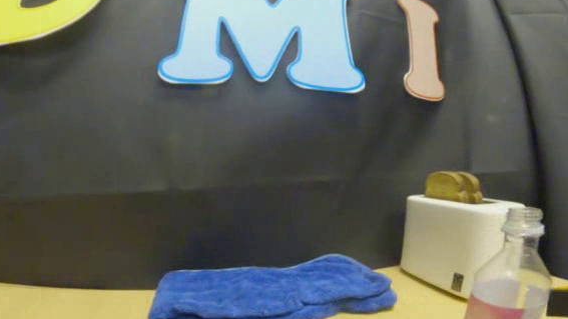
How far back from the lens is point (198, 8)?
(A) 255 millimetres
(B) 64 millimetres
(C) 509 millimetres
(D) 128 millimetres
(C)
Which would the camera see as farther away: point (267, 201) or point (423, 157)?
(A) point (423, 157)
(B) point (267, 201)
(A)
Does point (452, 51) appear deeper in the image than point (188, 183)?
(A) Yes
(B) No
(A)
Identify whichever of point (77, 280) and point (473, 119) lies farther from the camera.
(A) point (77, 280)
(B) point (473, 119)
(B)
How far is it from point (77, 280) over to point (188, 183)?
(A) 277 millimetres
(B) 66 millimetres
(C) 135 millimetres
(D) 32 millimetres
(A)
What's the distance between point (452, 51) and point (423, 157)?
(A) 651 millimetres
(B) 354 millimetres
(B)
